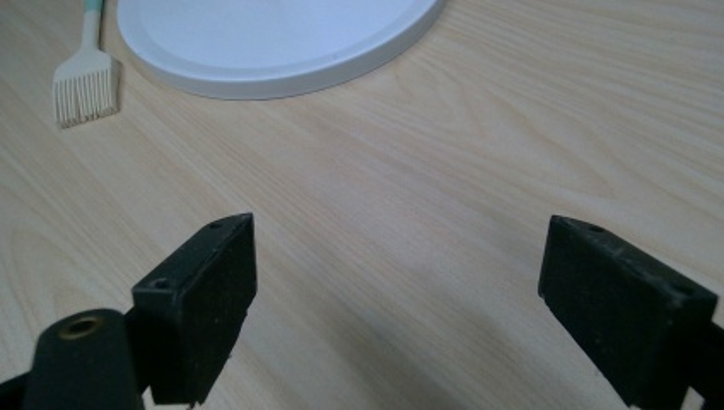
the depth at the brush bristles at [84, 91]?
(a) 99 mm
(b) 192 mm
(b)

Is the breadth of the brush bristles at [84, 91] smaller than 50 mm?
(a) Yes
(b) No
(a)

